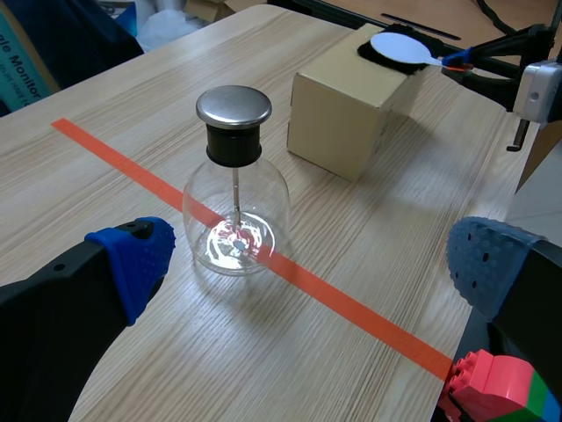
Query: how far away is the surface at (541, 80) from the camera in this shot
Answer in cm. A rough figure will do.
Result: 26 centimeters.
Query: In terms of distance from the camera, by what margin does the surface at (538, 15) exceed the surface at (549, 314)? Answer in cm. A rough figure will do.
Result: 70 centimeters.
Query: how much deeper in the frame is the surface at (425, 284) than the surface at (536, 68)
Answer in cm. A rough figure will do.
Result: 6 centimeters.
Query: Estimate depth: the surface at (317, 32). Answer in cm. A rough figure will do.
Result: 66 centimeters.
